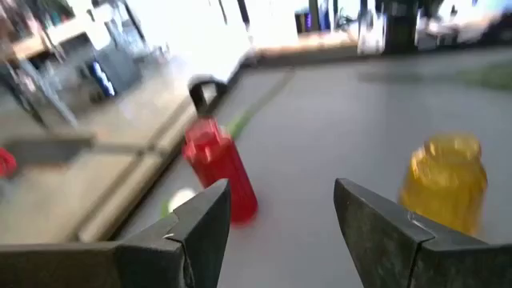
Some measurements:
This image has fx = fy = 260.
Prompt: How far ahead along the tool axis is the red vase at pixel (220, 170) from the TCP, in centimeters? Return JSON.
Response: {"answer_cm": 14.5}

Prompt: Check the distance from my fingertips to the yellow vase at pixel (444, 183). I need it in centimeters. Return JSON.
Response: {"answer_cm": 15.8}

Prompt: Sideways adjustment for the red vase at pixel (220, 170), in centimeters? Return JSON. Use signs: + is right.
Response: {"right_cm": -5.0}

